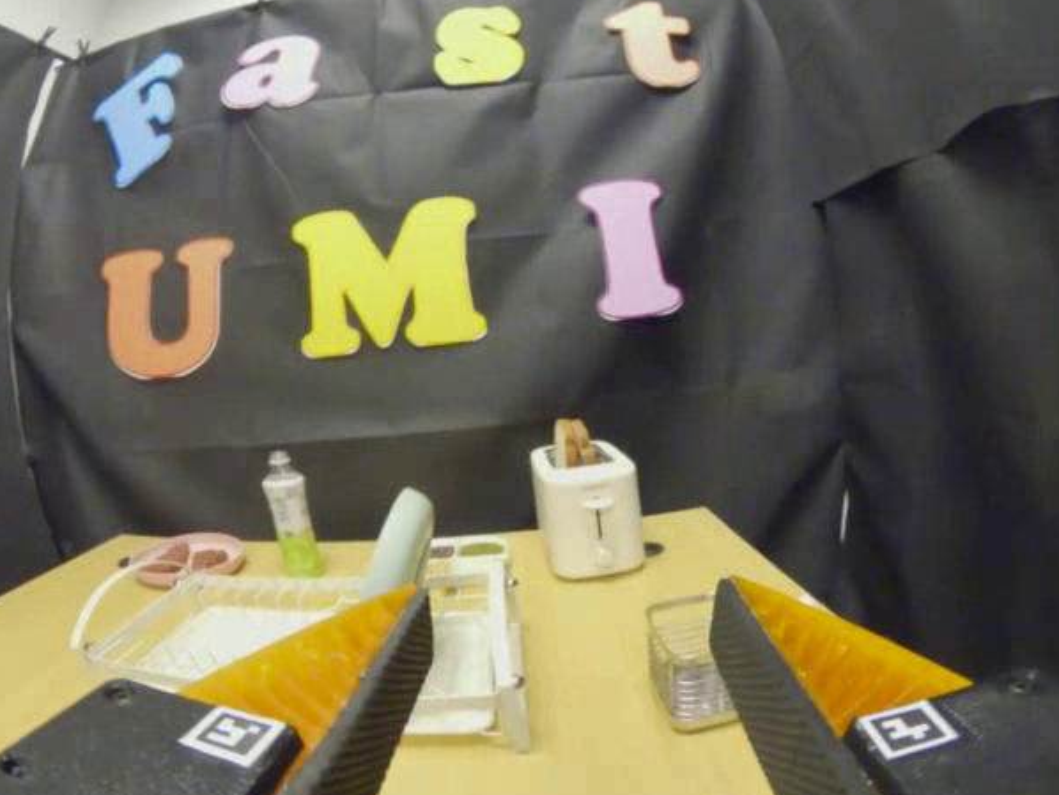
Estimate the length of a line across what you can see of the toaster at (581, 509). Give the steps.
Actual size ≈ 12.5 cm
Edge pixels: (537, 515), (637, 503)
Size in the image = √((637 - 537)² + (515 - 503)²) = 101 px
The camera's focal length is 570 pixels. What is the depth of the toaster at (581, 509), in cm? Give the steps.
Depth = focal length · actual size / size in the image = 570 · 12.5 / 101 = 70.5 cm
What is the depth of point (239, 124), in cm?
93.9
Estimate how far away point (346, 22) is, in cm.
97.2
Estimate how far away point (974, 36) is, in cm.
50.7
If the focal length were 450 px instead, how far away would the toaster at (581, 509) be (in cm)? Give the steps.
Depth = focal length · actual size / size in the image = 450 · 12.5 / 101 = 55.7 cm
